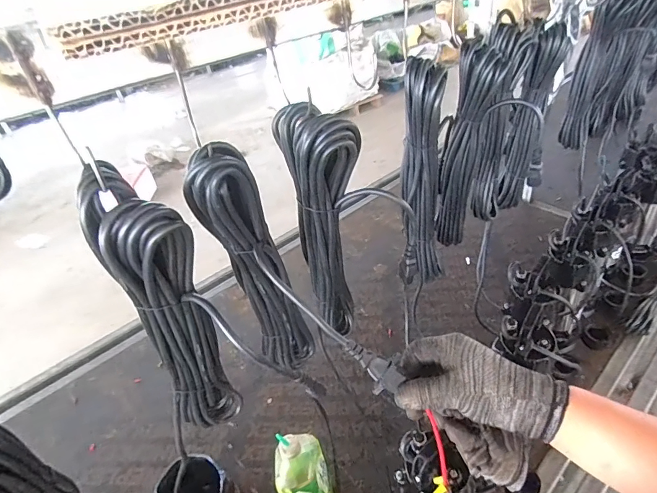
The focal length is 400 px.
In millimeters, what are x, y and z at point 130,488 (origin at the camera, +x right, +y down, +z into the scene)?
(-387, 477, 824)

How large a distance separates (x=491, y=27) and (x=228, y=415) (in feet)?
2.243

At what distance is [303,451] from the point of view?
63.4 cm

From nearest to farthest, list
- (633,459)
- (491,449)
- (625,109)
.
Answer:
1. (633,459)
2. (491,449)
3. (625,109)

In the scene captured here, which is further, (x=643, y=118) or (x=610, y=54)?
(x=643, y=118)

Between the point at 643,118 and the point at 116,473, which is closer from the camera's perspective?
the point at 116,473

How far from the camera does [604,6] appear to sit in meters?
0.794

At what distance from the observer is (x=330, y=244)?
0.496 metres

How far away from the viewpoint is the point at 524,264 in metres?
1.180

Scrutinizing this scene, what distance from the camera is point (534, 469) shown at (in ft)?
2.151

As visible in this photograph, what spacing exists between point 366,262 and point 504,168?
563mm

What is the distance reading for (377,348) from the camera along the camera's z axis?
1000 mm

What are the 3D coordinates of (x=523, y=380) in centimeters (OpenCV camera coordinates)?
(18.3, 12.6, 35.9)

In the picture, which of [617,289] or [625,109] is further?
[625,109]

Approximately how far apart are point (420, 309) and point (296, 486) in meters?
0.572

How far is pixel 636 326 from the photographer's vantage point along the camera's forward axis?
2.896ft

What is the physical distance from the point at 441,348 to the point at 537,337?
0.334 m

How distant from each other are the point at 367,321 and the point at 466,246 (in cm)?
40.5

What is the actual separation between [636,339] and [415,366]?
801 mm

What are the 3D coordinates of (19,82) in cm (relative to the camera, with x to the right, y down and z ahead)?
(-21.9, -11.7, 30.5)

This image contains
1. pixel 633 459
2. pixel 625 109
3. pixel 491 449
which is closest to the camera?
pixel 633 459

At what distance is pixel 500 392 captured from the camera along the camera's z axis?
0.355 metres

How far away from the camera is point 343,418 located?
2.826ft
